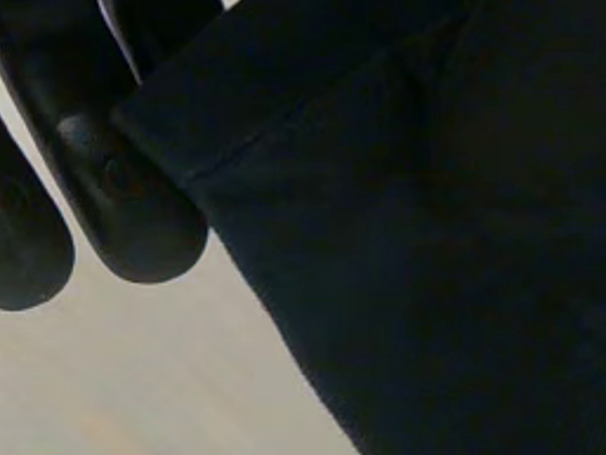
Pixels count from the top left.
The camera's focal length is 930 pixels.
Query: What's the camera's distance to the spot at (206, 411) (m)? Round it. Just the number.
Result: 0.55
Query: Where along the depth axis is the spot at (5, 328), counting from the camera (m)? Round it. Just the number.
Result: 0.58
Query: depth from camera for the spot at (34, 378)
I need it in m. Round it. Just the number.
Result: 0.57
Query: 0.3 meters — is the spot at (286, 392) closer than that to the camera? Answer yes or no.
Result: No
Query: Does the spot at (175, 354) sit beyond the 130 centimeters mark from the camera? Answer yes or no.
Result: No
